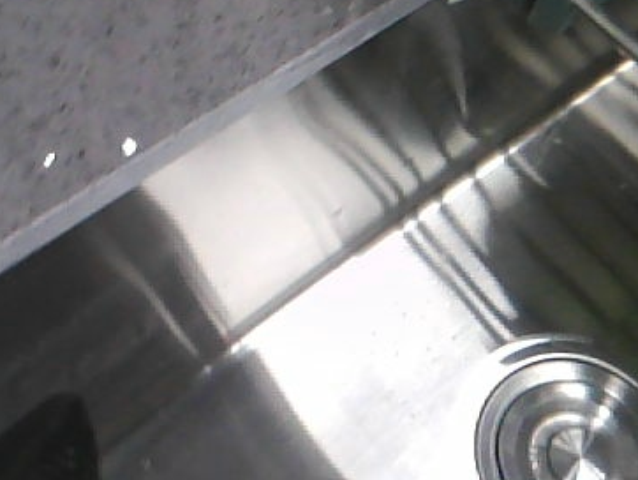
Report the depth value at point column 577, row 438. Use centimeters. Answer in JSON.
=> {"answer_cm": 47}
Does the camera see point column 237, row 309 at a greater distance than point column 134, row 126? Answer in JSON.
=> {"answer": true}
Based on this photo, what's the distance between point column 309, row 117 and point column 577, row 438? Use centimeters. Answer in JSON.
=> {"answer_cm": 24}
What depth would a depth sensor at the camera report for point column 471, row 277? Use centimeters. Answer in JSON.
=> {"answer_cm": 50}
